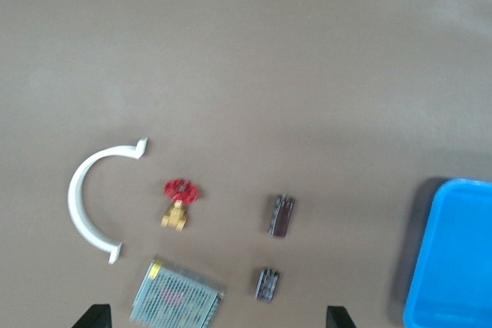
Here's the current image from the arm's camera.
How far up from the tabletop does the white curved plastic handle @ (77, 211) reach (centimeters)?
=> 1.9
